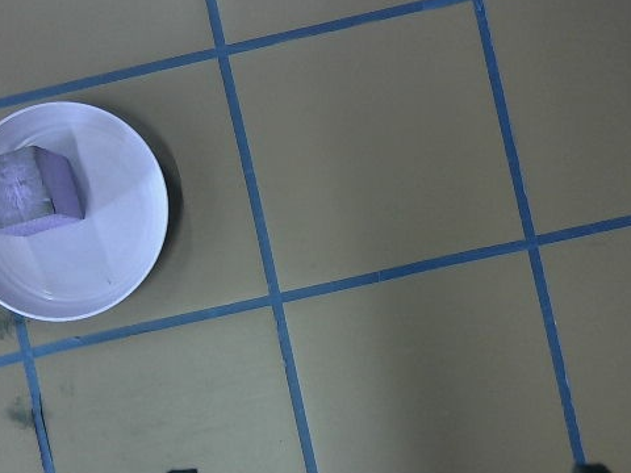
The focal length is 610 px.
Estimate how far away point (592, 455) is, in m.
0.550
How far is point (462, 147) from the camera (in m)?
0.562
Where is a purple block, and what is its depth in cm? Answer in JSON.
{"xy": [30, 196], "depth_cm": 51.2}
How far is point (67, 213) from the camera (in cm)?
53.6
